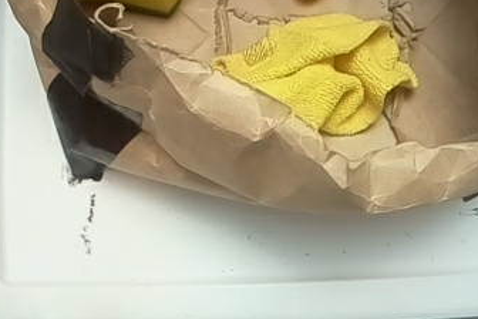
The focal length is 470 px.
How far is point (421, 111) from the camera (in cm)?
27.2
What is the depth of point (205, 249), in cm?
27.1
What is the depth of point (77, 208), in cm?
27.3
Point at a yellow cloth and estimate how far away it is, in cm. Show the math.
Pixel: (333, 66)
Edges: (289, 23), (353, 133)
Apparent span = √((353 - 289)² + (133 - 23)²) = 127 px
Physical span ≈ 7.1 cm
Depth = focal length · physical span / apparent span = 470 · 7.1 / 127 = 26.3 cm
